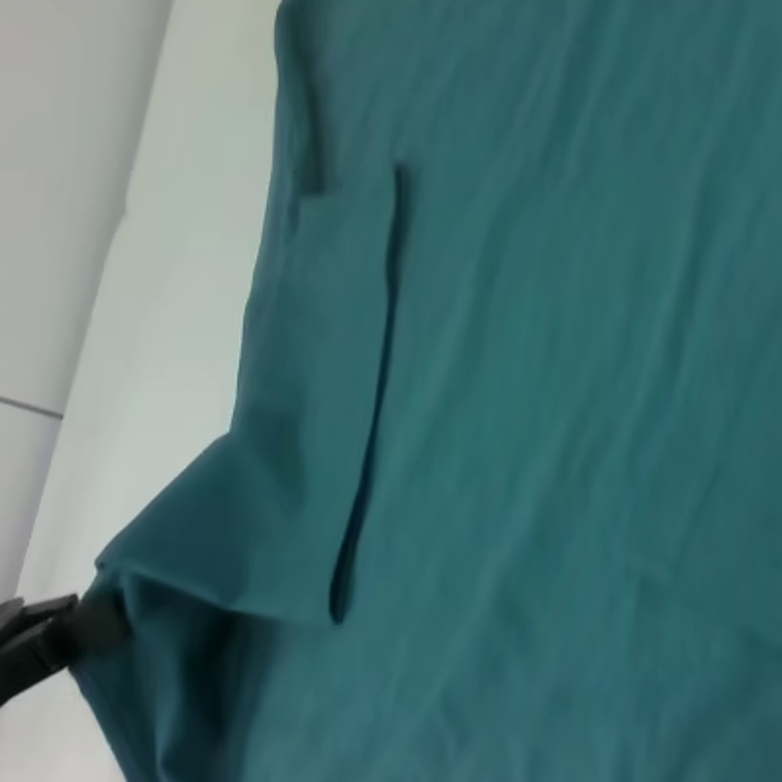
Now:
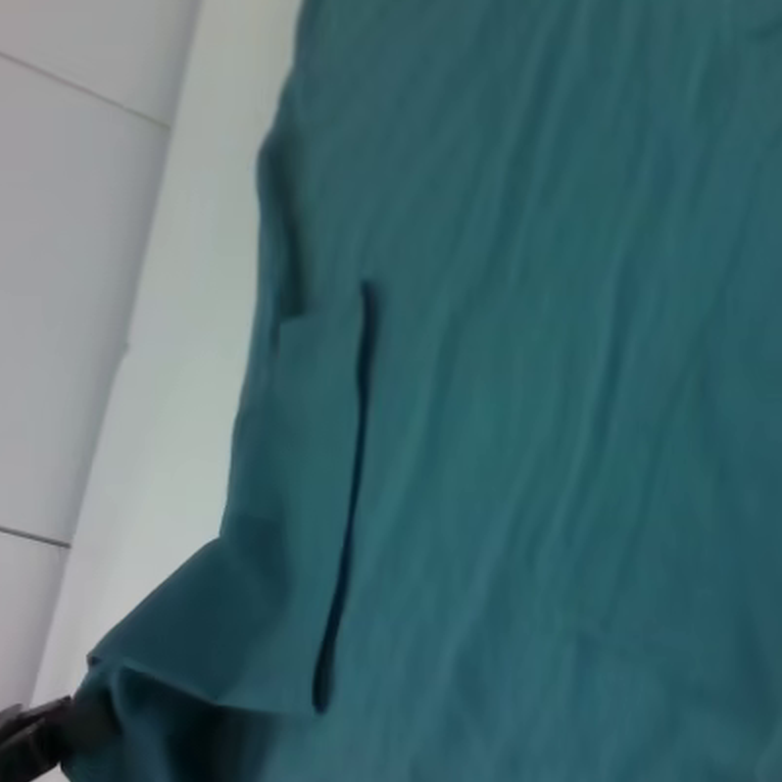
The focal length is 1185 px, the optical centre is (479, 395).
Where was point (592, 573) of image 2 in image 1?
[661, 509]
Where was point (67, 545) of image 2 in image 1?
[59, 416]
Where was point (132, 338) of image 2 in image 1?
[130, 203]
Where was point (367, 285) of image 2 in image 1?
[400, 166]
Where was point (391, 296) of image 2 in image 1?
[427, 181]
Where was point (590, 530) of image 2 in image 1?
[660, 461]
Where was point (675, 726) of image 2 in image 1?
[757, 689]
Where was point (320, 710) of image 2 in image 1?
[337, 620]
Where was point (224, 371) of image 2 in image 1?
[232, 247]
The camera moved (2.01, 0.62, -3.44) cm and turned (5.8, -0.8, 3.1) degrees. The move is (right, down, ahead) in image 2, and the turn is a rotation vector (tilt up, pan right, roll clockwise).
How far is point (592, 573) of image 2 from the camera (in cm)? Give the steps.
Match in image 1: (661, 509)
Lens distortion: small
With the camera's turn undone = (661, 509) rotated by (-5.8, 0.8, -3.1) degrees = (690, 621)
Disparity in x = 690 - 592 = 98 px
Pixels from centre = 690 - 479 = 211 px
Depth = (focal length * move right - pixels from centre * move ahead) / disparity = (1185 * 2.01 - 211 * (-3.44)) / 98 = (2381.85 - (-725.84)) / 98 = 3107.69 / 98 = 31.7 cm
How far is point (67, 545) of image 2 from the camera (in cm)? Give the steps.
Match in image 1: (59, 416)
Lens distortion: small
With the camera's turn undone = (59, 416) rotated by (-5.8, 0.8, -3.1) degrees = (79, 559)
Disparity in y = 559 - 545 = 14 px
Pixels from centre = 559 - 395 = 164 px
Depth = (focal length * move down - pixels from centre * move ahead) / disparity = (1185 * 0.62 - 164 * (-3.44)) / 14 = (734.7 - (-564.16)) / 14 = 1298.86 / 14 = 92.8 cm
